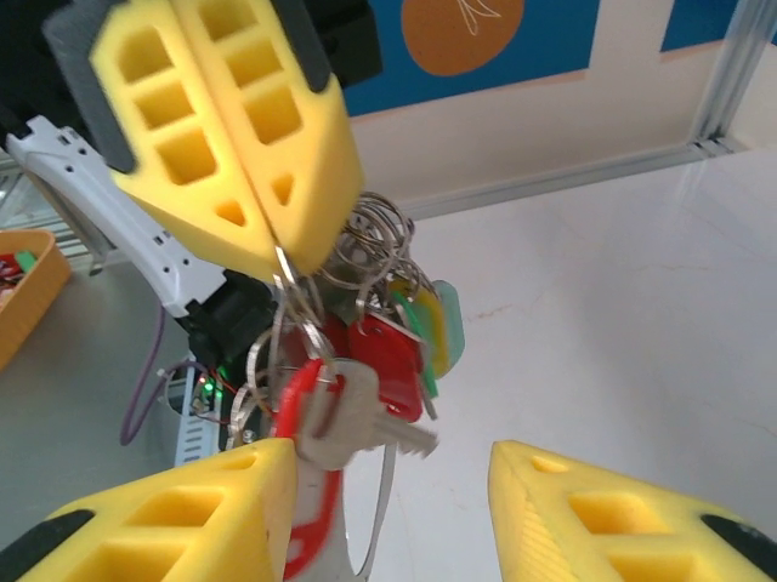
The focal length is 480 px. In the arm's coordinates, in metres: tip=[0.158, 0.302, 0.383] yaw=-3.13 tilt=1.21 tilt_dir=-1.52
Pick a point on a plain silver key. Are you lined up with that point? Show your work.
Plain silver key: pixel (359, 421)
Going straight down, the gripper lands: below the picture
Offset right in the picture ≈ -0.009 m
Offset up in the picture ≈ 0.015 m
Picture right, in the arm's axes = (cos(yaw), sin(yaw)) = (cos(-3.13), sin(-3.13)) = (-1.000, -0.012)
Picture up, in the arm's axes = (-sin(yaw), cos(yaw)) = (0.012, -1.000)
Move = offset right × picture right + offset up × picture up = -0.009 × (-1.000, -0.012) + 0.015 × (0.012, -1.000) = (0.009, -0.015) m
New position = tip + move = (0.158, 0.302) + (0.009, -0.015) = (0.167, 0.287) m
Distance to move = √(0.009² + (-0.015)²) = 0.017 m
Lined up (within 0.02 m)? 0.017 < 0.02, so yes
